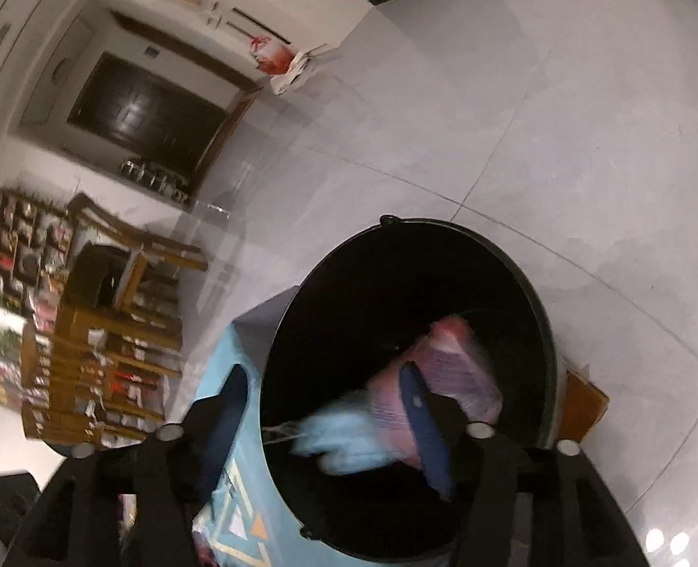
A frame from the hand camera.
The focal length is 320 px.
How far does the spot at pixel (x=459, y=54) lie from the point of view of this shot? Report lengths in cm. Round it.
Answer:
about 75 cm
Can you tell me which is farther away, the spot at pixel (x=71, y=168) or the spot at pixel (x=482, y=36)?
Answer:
the spot at pixel (x=71, y=168)
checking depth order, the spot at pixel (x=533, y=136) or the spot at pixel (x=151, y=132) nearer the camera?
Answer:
the spot at pixel (x=533, y=136)
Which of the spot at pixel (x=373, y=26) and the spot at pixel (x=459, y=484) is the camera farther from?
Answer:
the spot at pixel (x=373, y=26)
